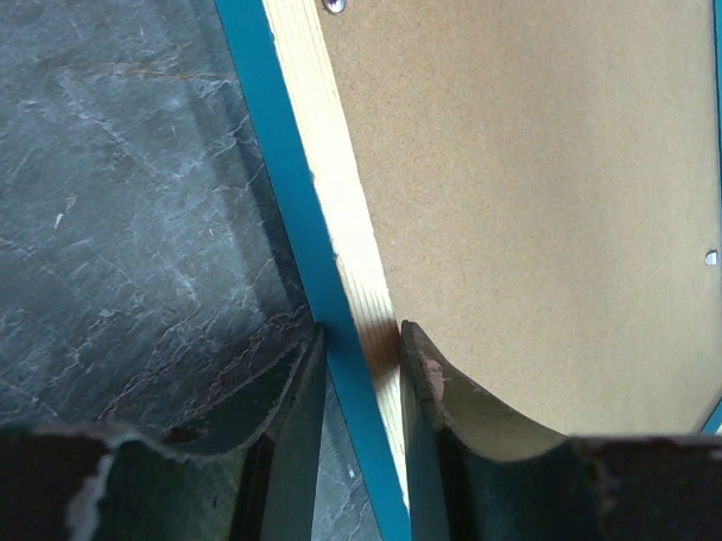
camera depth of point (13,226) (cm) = 10.3
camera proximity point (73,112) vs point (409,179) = point (73,112)
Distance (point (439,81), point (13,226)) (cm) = 12.4
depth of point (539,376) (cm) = 21.5
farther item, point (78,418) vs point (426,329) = point (426,329)
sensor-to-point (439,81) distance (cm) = 16.4
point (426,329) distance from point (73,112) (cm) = 11.6
